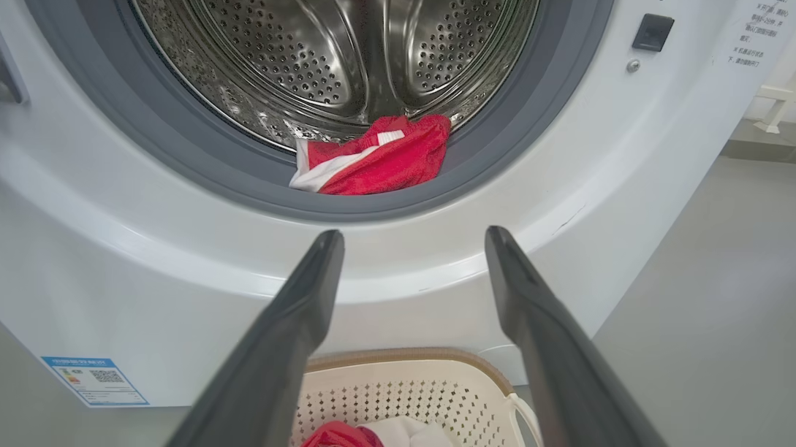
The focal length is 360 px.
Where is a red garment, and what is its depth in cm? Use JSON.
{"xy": [387, 161], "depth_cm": 28.2}
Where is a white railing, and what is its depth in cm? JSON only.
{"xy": [787, 95], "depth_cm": 129.6}
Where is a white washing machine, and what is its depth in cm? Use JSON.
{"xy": [137, 226], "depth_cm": 26.0}
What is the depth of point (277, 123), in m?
0.551
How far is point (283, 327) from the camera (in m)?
0.071
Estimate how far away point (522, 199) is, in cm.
29.5
